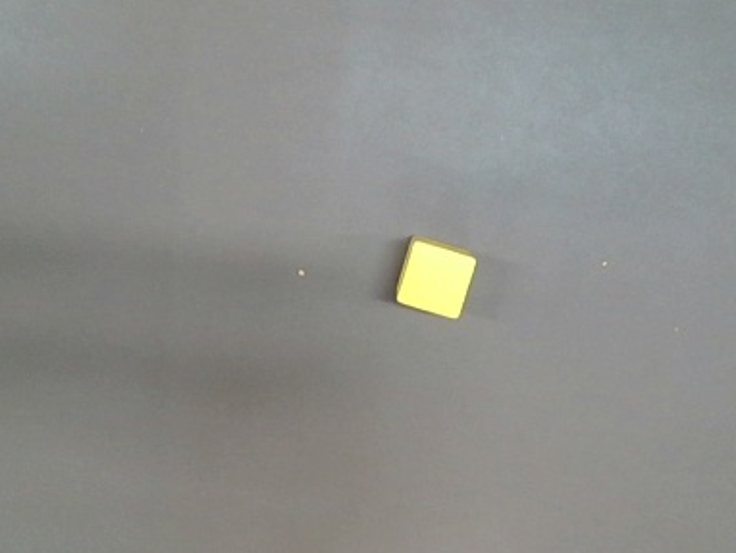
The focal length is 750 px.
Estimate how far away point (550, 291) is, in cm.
61.1
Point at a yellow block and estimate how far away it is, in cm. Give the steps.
Pixel: (434, 282)
Edge pixels: (426, 311), (445, 244)
Span in the image = sqrt((445 - 426)^2 + (311 - 244)^2) = 70 px
Real span ≈ 5.3 cm
Distance = focal length * real span / span in the image = 750 * 5.3 / 70 = 56.8 cm
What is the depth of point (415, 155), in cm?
59.6
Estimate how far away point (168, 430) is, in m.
0.656
